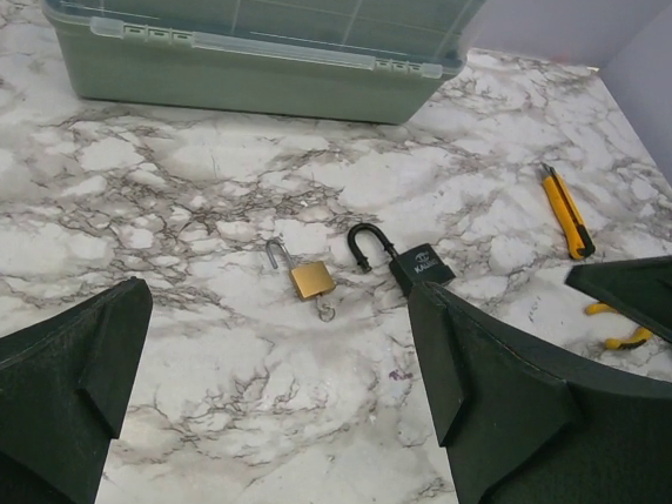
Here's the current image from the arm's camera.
The small brass padlock near [313, 281]: left or right of the hand?
a) left
b) right
b
Side of the black padlock near [420, 264] with respect to the end effector: left or right?
a) right
b) left
a
In the direction the gripper is pointing, how far off is the black padlock near [420, 264]?
a) 4.8 inches
b) 7.8 inches
b
Give me the depth of the small brass padlock near [313, 281].
a) 17.4 inches
b) 34.7 inches
c) 12.3 inches
d) 24.6 inches
a
